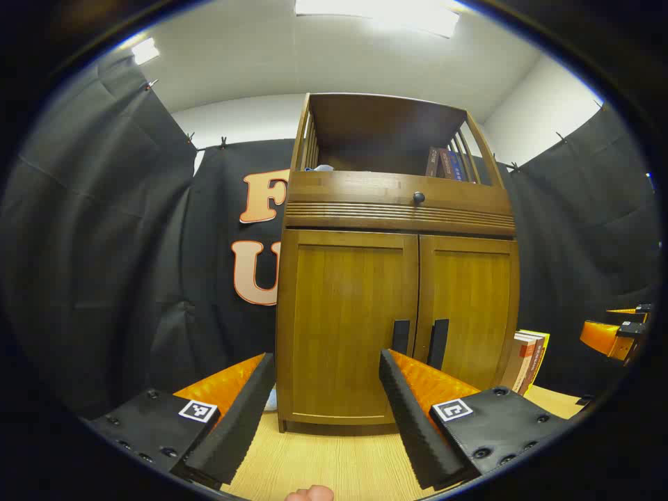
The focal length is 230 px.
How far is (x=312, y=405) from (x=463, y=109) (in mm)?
1165

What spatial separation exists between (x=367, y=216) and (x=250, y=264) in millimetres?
638

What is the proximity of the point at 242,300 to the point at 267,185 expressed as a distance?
0.617 metres

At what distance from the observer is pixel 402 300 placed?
16.45 inches

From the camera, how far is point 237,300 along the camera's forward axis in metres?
0.904

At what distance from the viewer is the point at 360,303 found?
423 mm

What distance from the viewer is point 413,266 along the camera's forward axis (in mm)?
430

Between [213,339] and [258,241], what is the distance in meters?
0.577

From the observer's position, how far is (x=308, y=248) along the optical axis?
1.450ft

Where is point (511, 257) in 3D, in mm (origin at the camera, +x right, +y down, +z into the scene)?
(433, 18, 415)

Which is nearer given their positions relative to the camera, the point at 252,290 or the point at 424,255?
the point at 424,255

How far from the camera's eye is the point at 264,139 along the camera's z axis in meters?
1.134

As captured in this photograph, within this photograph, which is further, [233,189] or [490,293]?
[233,189]

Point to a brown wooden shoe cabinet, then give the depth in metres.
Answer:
(398, 277), 0.429 metres

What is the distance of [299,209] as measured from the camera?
465 mm

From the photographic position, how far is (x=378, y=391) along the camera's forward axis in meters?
0.385

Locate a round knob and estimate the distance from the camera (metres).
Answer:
(418, 197), 0.442 metres

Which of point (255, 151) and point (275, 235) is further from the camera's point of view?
point (255, 151)

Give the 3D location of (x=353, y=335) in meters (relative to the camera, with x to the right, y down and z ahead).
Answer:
(0.039, 0.192, 0.411)
